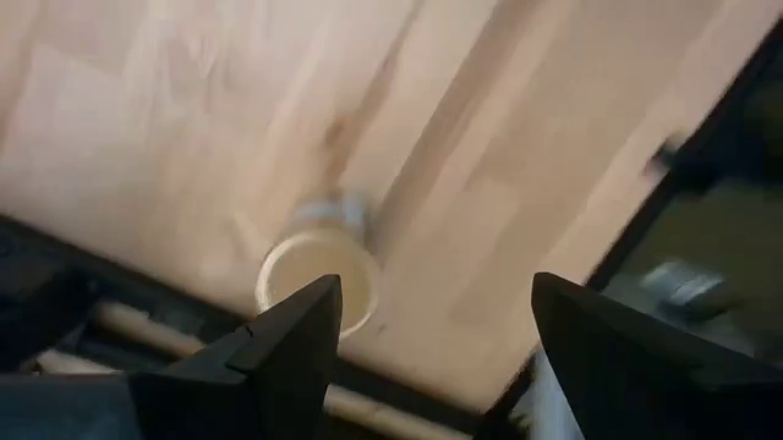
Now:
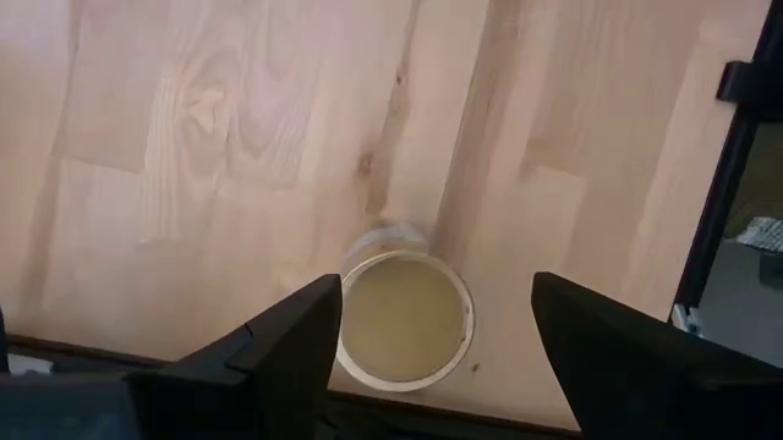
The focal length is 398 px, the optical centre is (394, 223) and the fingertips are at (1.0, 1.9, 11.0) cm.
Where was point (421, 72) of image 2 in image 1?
[408, 63]
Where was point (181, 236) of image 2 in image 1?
[146, 149]
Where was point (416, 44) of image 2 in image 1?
[411, 36]
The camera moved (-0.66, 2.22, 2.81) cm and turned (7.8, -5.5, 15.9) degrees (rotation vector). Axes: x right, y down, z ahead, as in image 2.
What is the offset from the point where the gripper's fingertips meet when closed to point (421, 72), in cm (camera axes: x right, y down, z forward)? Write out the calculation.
Same point in image 1: (408, 63)
Lens distortion: small
Corrected for the turn = (408, 63) rotated by (-7.8, 5.5, -15.9) degrees = (409, 119)
Parallax in y = 119 - 72 = 47 px
Pixels from centre = 119 - 223 = -104 px
Depth = (focal length * move down - pixels from centre * move ahead) / parallax = (398 * 2.22 - (-104) * 2.81) / 47 = (883.56 - (-292.24)) / 47 = 1175.8 / 47 = 25.0 cm
Right of the camera = (x - centre x) * depth / focal length = (421 - 394) * 25.0 / 398 = 1.7 cm
Down from the camera = (y - centre y) * depth / focal length = (72 - 223) * 25.0 / 398 = -9.5 cm
Offset = (right, down, depth) - fingertips = (1.7, -9.5, 25.0) - (1.0, 1.9, 11.0) = (0.7, -11.4, 14.0) cm
If I closed now, would that point be between the fingertips? no
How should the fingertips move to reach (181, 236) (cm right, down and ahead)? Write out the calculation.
Same point in image 1: (146, 149)
Lens distortion: small
Corrected for the turn = (146, 149) rotated by (-7.8, 5.5, -15.9) degrees = (194, 267)
Parallax in y = 267 - 236 = 31 px
Pixels from centre = 267 - 223 = 44 px
Depth = (focal length * move down - pixels from centre * move ahead) / parallax = (398 * 2.22 - 44 * 2.81) / 31 = (883.56 - 123.64) / 31 = 759.92 / 31 = 24.5 cm
Right of the camera = (x - centre x) * depth / focal length = (181 - 394) * 24.5 / 398 = -13.1 cm
Down from the camera = (y - centre y) * depth / focal length = (236 - 223) * 24.5 / 398 = 0.8 cm
Offset = (right, down, depth) - fingertips = (-13.1, 0.8, 24.5) - (1.0, 1.9, 11.0) = (-14.1, -1.1, 13.5) cm
If I closed now, would that point be between the fingertips? no
